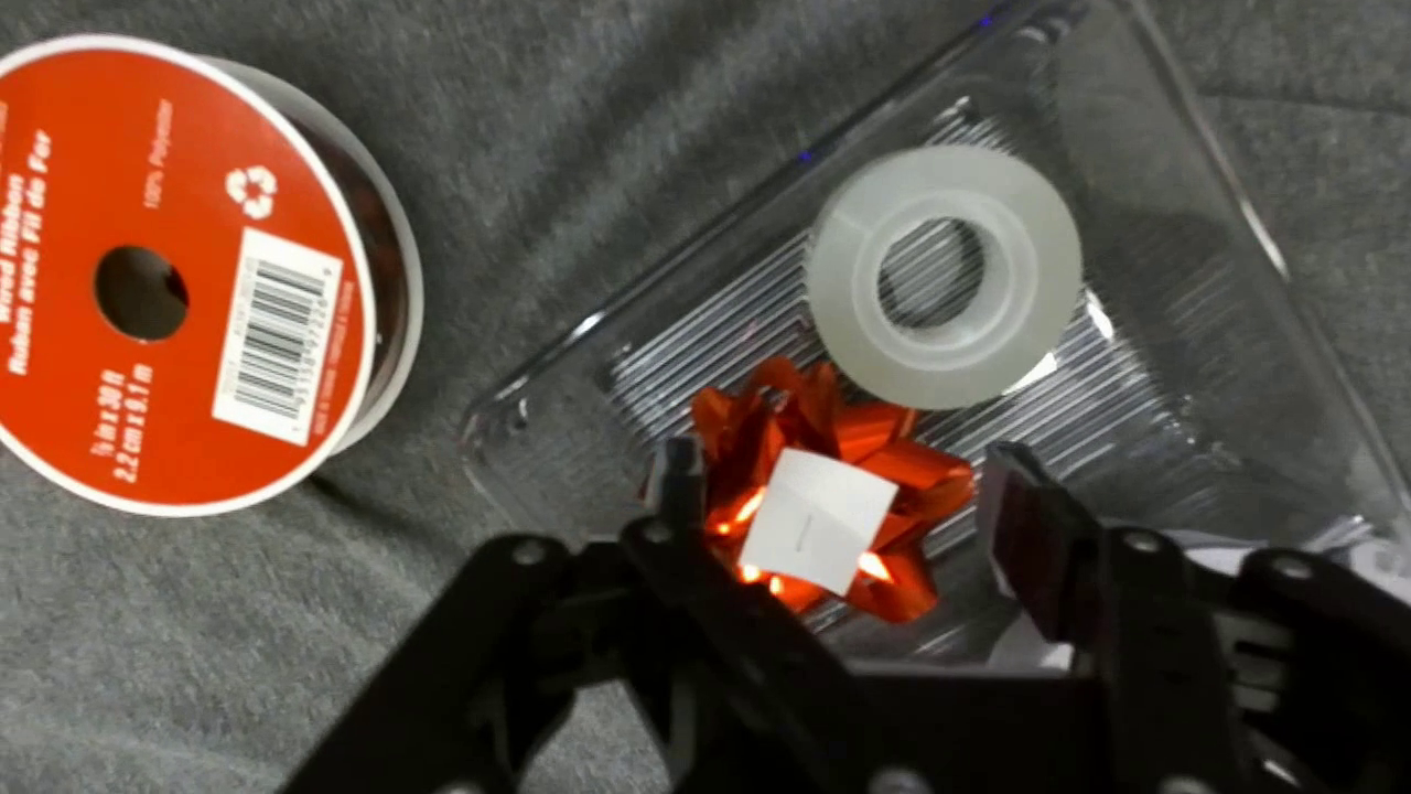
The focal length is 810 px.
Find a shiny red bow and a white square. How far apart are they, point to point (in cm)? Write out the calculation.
Shiny red bow: pixel (786, 411), depth: about 16.7 cm
White square: pixel (825, 505), depth: about 16.5 cm
Offset in the image plane: about 2.0 cm
Depth offset = 16.7 - 16.5 = 0.2 cm
Total distance = sqrt(offset in the image plane^2 + depth offset^2) = sqrt(2.0^2 + 0.2^2) = 2.0 cm
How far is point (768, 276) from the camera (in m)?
0.178
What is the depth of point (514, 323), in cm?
18.8
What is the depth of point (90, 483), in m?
0.178
